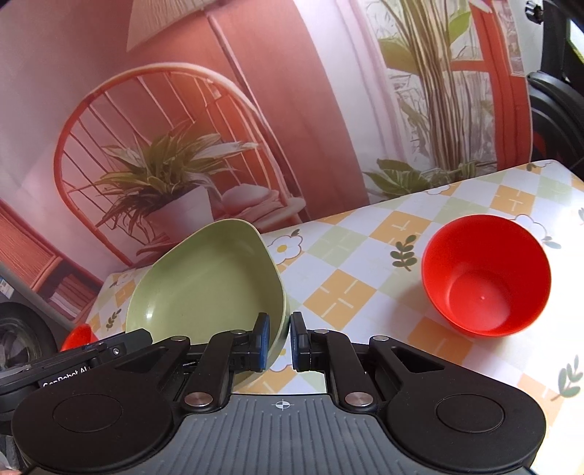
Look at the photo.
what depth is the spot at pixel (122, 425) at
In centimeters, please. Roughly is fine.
4
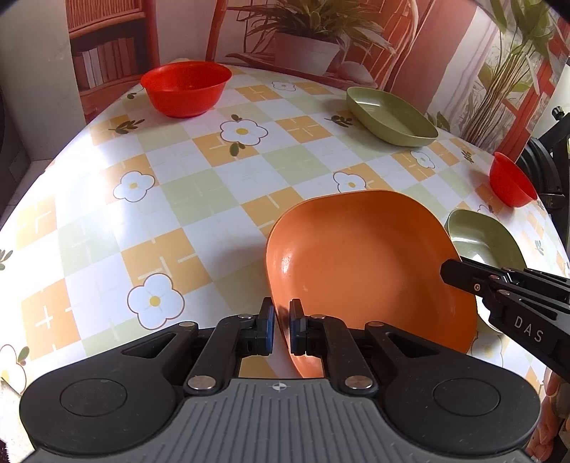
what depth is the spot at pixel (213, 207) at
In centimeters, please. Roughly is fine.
23
